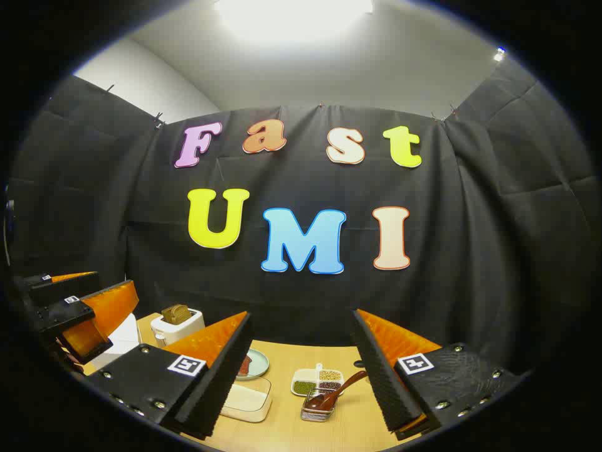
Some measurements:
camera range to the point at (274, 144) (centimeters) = 92.8
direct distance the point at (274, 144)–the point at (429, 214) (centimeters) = 84.7
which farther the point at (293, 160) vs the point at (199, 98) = point at (199, 98)
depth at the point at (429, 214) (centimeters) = 82.1
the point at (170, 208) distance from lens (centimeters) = 88.5
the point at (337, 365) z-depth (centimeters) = 53.2
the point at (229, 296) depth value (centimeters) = 83.4
